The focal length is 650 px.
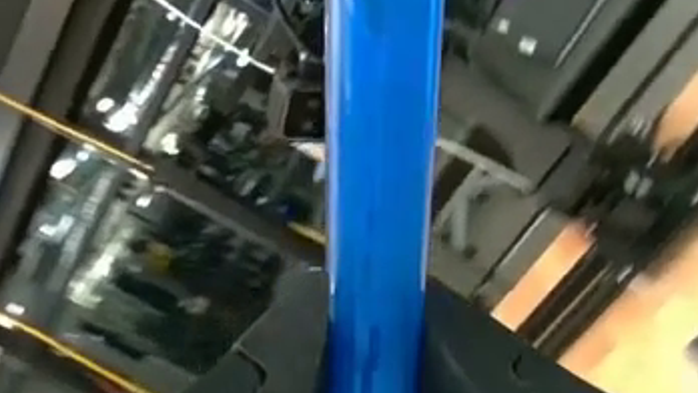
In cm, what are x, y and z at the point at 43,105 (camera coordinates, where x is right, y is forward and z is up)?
(-163.8, 332.3, 48.9)

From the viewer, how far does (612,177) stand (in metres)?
0.71

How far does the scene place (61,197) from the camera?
3665mm

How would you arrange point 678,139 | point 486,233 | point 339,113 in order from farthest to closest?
1. point 486,233
2. point 678,139
3. point 339,113

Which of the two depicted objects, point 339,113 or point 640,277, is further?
point 640,277

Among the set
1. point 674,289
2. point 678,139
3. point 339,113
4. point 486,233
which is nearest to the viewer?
point 339,113

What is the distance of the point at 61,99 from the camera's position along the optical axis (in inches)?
131.01

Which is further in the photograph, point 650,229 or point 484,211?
point 484,211

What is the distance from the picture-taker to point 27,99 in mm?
3257

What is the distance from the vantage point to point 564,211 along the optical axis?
705 millimetres

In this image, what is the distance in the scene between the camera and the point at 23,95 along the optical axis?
10.646 ft

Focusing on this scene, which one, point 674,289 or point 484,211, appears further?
point 484,211

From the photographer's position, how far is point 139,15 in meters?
3.40

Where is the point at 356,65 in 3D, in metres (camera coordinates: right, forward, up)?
(0.001, 0.075, 0.015)

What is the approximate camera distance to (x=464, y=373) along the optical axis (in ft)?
0.24

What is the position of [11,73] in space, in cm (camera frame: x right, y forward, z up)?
(-175.9, 321.1, 64.3)

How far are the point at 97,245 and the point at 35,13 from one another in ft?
4.51

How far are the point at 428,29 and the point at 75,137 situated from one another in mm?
3746

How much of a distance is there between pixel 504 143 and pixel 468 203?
9.103 feet

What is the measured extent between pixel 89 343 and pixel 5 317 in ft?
1.72

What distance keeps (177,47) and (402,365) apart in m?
3.60

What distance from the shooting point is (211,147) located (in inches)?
47.90

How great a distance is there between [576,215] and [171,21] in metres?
3.11
